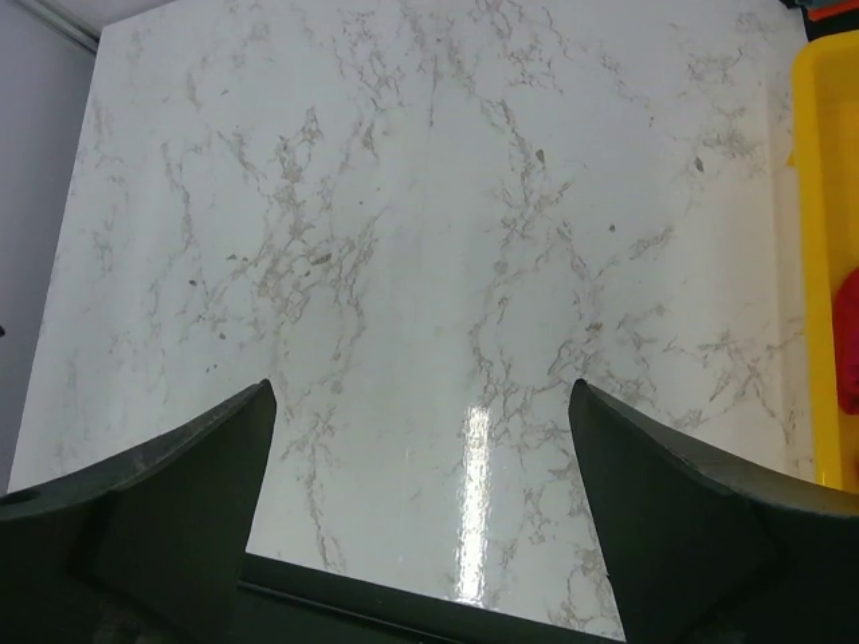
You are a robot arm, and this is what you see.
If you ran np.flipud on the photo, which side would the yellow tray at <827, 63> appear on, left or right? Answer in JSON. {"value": "right"}
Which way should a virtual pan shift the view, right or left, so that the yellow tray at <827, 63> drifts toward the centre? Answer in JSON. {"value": "right"}
